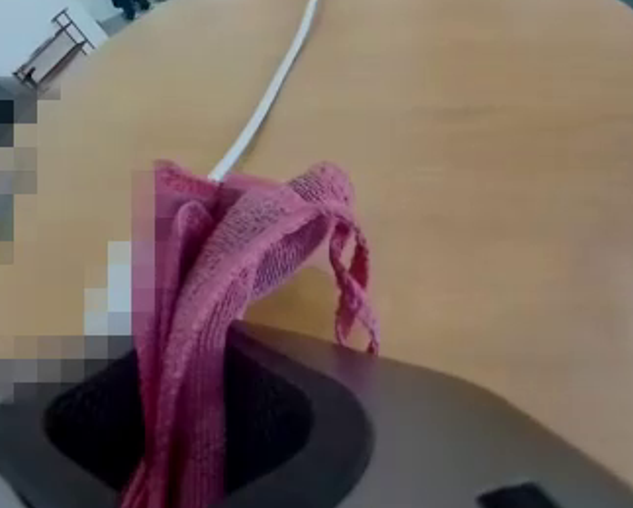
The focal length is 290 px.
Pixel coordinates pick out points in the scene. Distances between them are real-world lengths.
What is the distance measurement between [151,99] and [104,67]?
256 millimetres

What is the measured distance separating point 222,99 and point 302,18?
130 mm

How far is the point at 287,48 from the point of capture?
0.239m

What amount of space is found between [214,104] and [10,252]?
277 millimetres

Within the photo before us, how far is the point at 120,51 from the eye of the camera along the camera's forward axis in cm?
37.2

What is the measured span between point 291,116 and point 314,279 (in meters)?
0.120

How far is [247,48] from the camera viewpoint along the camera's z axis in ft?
0.839

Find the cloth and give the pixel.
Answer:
(220, 263)

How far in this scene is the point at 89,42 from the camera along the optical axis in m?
1.692

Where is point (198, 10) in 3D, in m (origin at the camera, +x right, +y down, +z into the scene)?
(-0.158, -0.388, 0.349)

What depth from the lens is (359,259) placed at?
5.67 inches

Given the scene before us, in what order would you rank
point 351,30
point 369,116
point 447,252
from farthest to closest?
point 351,30
point 369,116
point 447,252

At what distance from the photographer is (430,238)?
15.2 centimetres

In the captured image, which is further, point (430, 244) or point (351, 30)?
point (351, 30)

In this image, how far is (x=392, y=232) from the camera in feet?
0.514

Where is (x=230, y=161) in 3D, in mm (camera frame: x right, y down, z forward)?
(-55, -61, 189)

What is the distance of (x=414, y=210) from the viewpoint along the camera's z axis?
15.8cm

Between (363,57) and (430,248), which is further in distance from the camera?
(363,57)
